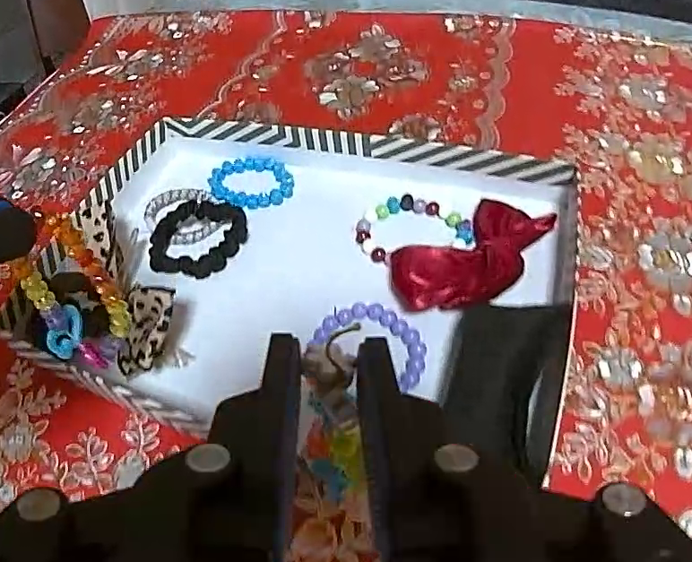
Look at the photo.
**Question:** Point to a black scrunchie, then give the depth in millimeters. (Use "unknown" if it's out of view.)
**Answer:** column 198, row 237, 379 millimeters

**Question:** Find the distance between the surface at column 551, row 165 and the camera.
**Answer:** About 338 millimeters from the camera.

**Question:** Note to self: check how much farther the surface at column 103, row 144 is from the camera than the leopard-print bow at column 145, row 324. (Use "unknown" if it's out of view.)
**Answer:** Close to 188 millimeters.

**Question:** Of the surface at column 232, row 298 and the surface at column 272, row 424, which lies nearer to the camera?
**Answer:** the surface at column 272, row 424

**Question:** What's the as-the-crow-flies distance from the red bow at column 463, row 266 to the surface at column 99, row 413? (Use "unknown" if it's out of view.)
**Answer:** I get 232 millimeters.

